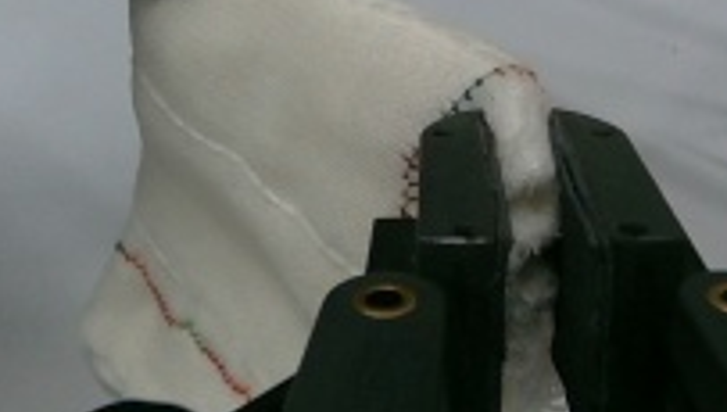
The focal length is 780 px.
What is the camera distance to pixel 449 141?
0.317ft

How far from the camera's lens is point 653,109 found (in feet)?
0.823

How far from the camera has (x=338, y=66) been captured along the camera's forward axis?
5.39 inches

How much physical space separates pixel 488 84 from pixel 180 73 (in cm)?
8.6

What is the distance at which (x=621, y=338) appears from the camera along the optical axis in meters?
0.076

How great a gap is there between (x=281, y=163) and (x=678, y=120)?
0.152 m

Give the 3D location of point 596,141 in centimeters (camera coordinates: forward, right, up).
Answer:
(9.4, 2.9, 0.8)

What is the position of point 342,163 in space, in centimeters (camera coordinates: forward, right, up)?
(13.6, -0.3, 0.8)

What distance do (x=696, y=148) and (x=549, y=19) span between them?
0.280ft

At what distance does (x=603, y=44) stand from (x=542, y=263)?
20.6 cm

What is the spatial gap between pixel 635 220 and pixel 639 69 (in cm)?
20.7

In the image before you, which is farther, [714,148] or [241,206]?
[714,148]

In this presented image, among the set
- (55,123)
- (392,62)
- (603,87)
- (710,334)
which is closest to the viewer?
(710,334)

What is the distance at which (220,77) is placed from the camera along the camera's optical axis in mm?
166

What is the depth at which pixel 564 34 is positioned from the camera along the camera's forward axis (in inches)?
11.27

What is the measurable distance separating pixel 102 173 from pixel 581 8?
19.3cm

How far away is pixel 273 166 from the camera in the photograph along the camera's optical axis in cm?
15.6

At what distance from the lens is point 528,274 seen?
94 mm

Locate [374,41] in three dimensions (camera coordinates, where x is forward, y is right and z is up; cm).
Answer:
(13.0, 0.2, 2.8)

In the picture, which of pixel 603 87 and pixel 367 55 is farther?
pixel 603 87

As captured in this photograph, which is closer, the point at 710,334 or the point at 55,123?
the point at 710,334

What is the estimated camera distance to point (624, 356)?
0.077 metres

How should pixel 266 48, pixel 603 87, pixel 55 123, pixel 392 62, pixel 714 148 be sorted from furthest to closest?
1. pixel 55 123
2. pixel 603 87
3. pixel 714 148
4. pixel 266 48
5. pixel 392 62
